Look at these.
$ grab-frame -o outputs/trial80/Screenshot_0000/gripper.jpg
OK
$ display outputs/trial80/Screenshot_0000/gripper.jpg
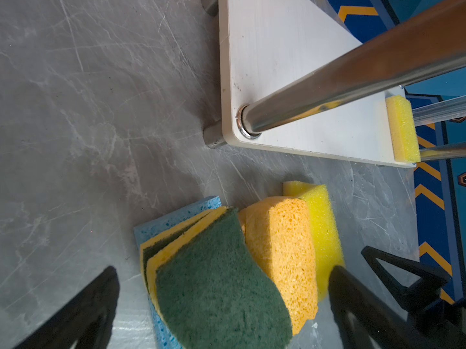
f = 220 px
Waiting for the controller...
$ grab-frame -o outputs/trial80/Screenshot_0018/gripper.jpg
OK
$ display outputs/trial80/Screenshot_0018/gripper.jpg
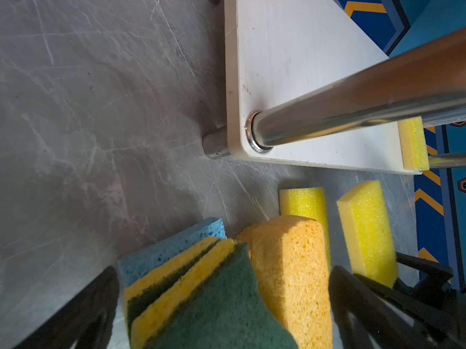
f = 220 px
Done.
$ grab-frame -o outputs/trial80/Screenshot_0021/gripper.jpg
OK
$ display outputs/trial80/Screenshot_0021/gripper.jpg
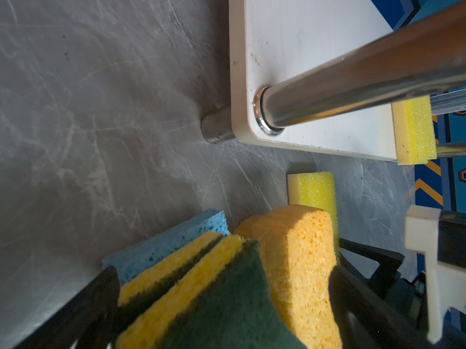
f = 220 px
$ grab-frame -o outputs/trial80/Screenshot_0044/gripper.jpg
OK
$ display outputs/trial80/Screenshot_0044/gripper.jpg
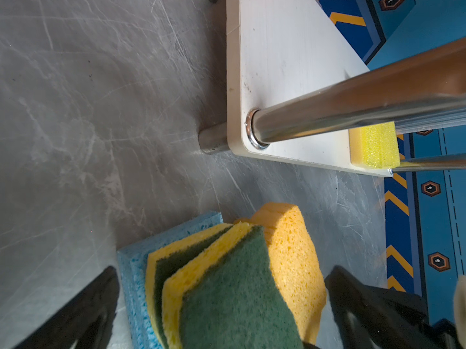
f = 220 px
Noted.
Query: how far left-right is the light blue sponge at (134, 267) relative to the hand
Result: 5cm to the left to line up with the light blue sponge at (134, 267).
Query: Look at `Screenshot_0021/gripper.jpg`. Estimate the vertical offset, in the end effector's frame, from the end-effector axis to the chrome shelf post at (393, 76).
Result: Estimate: 8cm up.
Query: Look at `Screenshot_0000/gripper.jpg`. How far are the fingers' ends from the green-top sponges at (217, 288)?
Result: Estimated at 5cm.
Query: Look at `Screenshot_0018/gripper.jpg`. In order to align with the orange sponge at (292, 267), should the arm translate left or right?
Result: My answer: right.
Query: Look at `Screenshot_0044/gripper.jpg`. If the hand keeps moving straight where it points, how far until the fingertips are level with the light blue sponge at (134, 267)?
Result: Looks like 3cm.
